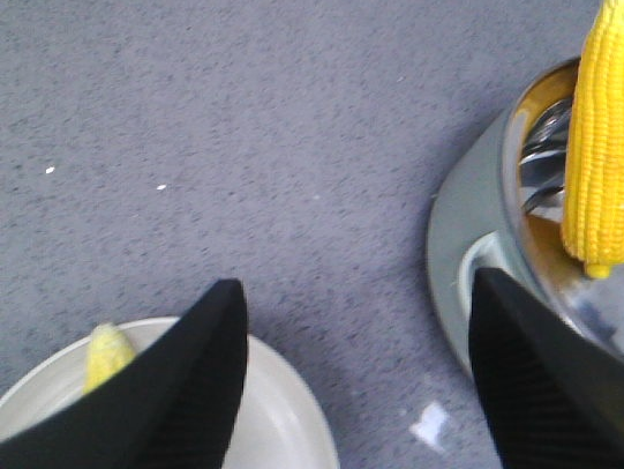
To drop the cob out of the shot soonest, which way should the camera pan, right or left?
Left

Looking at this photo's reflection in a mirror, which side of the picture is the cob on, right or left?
Left

